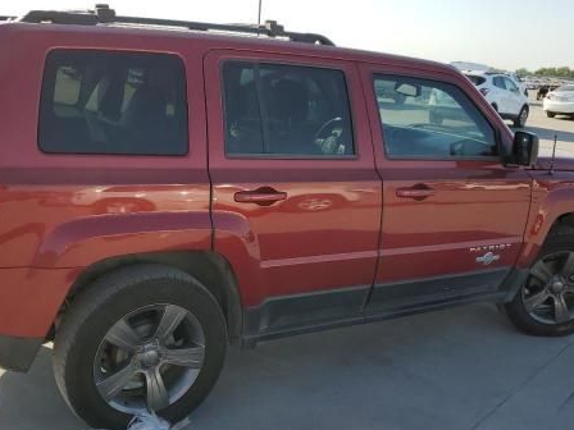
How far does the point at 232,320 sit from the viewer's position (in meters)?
3.24

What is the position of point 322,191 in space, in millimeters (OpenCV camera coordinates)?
(179, -121, 3226)

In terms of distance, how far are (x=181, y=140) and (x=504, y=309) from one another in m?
2.83

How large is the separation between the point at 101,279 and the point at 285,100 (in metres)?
1.28

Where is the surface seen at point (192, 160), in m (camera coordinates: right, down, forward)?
(-0.43, -0.25, 2.89)

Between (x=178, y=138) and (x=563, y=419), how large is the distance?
8.28 ft

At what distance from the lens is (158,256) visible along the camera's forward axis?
2940 millimetres

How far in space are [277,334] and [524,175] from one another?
1915mm

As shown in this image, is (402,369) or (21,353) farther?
(402,369)

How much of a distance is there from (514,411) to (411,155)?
5.00ft

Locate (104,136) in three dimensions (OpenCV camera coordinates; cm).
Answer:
(-80, -34, 273)

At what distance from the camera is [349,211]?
334 cm

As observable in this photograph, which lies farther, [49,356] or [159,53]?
[49,356]

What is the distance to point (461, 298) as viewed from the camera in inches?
159

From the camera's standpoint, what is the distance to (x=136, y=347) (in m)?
2.94

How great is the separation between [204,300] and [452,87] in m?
2.04

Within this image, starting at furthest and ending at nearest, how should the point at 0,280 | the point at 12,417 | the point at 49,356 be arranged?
the point at 49,356 > the point at 12,417 > the point at 0,280

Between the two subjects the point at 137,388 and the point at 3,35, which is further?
the point at 137,388

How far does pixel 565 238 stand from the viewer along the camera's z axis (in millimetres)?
4391

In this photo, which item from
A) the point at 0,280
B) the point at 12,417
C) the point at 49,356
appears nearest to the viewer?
the point at 0,280

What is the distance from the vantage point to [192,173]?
9.42 ft

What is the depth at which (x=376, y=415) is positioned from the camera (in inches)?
131

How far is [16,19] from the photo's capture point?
109 inches
